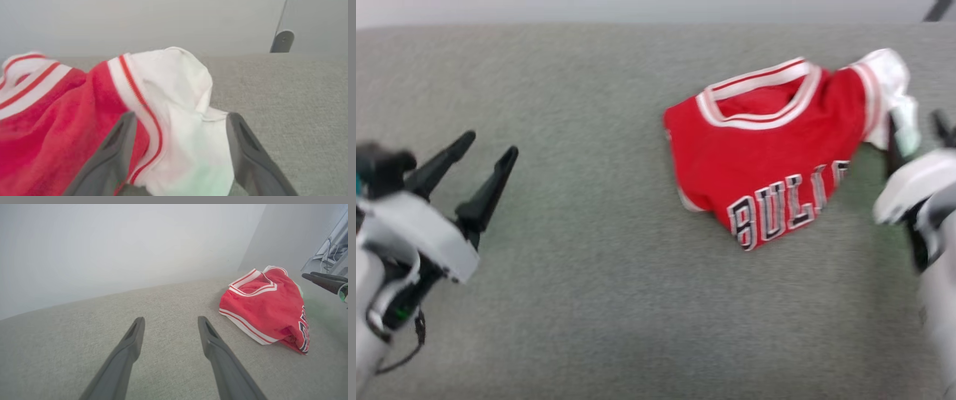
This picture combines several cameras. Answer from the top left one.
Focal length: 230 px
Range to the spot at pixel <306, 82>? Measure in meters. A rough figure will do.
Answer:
0.29 m
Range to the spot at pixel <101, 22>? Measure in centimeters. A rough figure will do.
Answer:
43 cm
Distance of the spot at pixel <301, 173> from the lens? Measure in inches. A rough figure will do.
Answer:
8 in
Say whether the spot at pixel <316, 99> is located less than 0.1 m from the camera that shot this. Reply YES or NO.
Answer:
NO
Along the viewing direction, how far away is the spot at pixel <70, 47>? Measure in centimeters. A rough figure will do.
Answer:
46 cm
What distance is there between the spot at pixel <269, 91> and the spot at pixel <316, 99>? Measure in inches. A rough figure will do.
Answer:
2 in
